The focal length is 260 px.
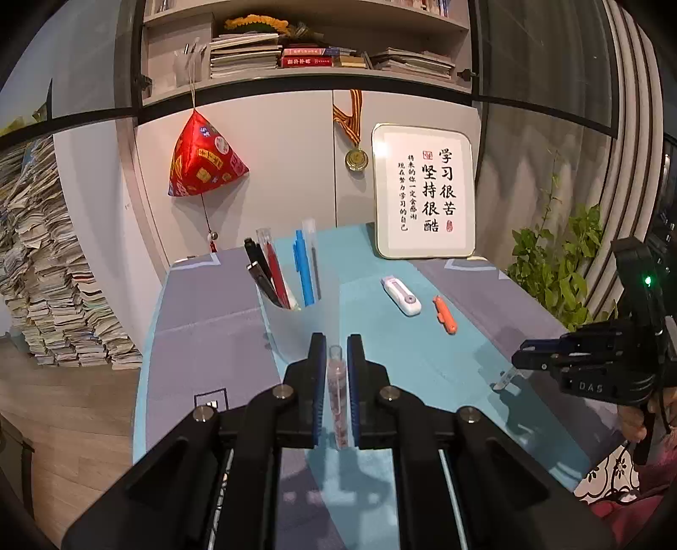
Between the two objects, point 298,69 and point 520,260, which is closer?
point 298,69

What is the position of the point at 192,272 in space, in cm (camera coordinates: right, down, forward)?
(-27.0, -0.7, 42.0)

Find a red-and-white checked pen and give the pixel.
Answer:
(338, 389)

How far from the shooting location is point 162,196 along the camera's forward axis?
21.34 inches

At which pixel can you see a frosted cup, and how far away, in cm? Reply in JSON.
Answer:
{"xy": [302, 325], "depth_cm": 22.3}

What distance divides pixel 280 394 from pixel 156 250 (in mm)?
732

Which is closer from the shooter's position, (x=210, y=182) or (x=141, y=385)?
(x=141, y=385)

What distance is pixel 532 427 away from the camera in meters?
0.181

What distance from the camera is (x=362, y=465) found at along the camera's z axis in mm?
179

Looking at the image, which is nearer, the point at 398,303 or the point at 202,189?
the point at 398,303

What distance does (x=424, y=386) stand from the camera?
0.801 feet

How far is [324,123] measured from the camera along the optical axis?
58.4cm

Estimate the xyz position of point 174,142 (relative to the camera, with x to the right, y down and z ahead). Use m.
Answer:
(-0.405, -0.329, 0.479)

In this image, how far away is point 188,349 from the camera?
281 millimetres

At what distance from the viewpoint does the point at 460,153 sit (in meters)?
0.407

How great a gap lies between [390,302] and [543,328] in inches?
9.57

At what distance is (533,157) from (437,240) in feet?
1.922

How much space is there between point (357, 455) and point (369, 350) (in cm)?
12.5

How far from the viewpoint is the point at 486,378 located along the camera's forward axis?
244 millimetres
